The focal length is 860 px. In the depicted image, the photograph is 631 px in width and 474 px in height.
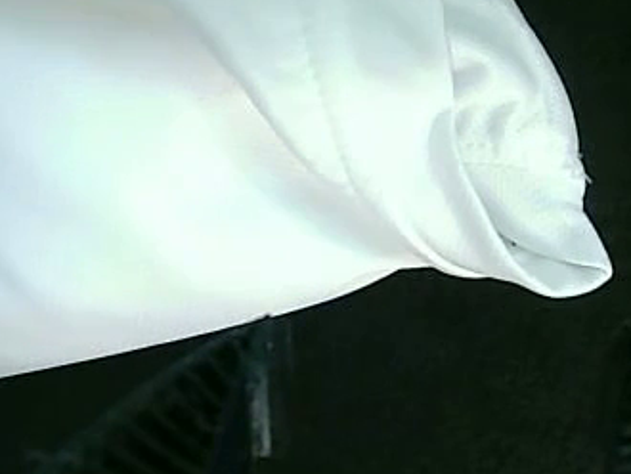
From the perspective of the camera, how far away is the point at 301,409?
22.2cm

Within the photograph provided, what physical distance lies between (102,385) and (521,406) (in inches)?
4.14

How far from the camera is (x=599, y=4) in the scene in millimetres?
195

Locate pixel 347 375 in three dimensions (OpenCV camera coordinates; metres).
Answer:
(0.008, 0.035, 0.219)

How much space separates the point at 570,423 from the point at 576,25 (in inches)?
3.93

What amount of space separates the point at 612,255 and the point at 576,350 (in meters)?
0.026

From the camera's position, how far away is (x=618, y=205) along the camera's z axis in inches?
8.15

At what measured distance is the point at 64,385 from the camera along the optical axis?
217 millimetres

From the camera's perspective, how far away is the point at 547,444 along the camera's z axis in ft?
0.731

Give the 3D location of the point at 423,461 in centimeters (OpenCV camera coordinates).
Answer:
(2.8, 5.9, 22.5)

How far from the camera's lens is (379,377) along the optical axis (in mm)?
219

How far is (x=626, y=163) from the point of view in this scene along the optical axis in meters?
0.204

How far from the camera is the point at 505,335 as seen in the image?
21.5 cm

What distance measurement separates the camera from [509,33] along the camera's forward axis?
0.175 m

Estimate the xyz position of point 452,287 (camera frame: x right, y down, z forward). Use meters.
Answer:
(0.034, 0.013, 0.212)

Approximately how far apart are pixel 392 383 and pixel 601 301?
56 millimetres
